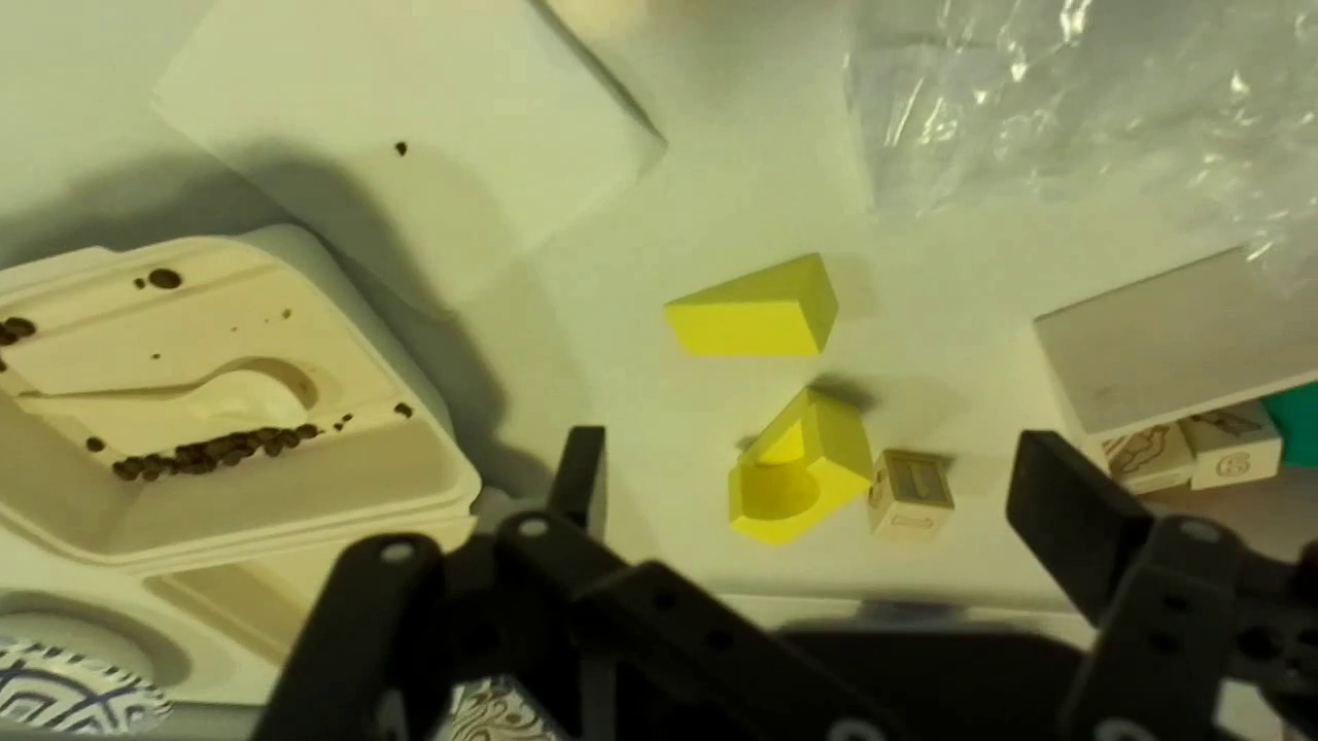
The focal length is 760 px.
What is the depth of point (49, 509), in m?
0.368
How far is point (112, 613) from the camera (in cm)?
50.5
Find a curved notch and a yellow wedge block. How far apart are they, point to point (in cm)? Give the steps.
Curved notch: pixel (839, 448), depth ≈ 31.0 cm
Yellow wedge block: pixel (751, 328), depth ≈ 29.0 cm
Offset in the image plane ≈ 6.1 cm
Depth offset = 31.0 − 29.0 = 2.0 cm
Distance = √(offset in the image plane² + depth offset²) = √(6.1² + 2.0²) = 6.4 cm
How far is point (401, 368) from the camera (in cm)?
28.5
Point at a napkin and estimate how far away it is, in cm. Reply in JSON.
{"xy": [413, 124], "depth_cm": 25.0}
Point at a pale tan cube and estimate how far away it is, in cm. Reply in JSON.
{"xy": [912, 495], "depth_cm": 34.5}
